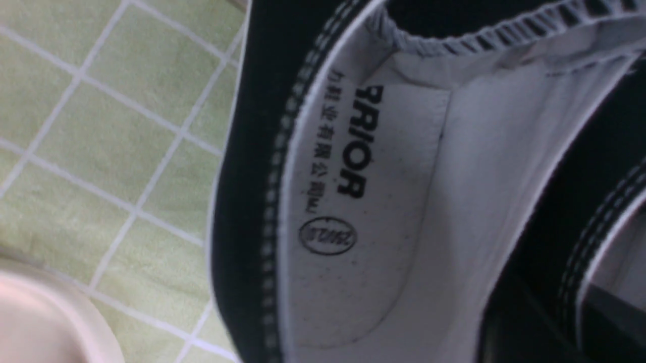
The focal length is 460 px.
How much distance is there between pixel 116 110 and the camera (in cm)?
19.9

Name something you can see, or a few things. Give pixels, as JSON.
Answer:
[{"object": "grey insole", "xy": [353, 201]}]

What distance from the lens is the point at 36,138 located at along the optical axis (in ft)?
0.63

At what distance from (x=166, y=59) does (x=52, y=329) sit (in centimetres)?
12.1

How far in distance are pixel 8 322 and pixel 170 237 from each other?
0.220 feet

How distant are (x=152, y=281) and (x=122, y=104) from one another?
0.257 ft

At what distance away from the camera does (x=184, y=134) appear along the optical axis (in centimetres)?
20.7

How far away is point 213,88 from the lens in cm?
21.0

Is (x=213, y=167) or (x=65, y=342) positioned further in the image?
(x=213, y=167)

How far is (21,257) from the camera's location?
190mm

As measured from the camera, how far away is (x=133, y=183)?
0.20 metres

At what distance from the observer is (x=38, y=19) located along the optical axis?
0.625 feet

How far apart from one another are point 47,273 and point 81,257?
0.050 ft

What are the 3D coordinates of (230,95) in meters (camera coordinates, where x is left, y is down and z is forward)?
(0.047, -0.044, 0.212)

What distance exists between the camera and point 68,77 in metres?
0.19

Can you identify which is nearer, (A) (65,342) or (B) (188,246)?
(A) (65,342)

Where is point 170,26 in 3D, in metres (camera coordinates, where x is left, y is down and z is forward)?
(0.072, -0.073, 0.205)
